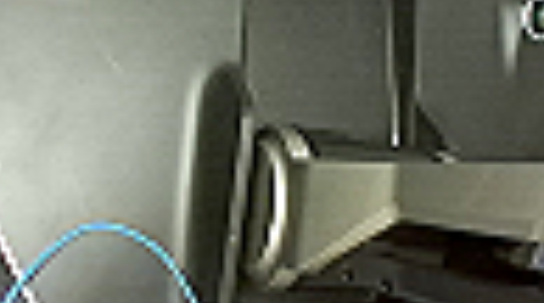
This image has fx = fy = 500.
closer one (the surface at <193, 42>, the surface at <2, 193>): The surface at <2, 193>
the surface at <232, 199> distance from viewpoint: 38.6 cm
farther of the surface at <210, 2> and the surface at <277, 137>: The surface at <210, 2>
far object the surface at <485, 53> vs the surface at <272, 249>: The surface at <485, 53>
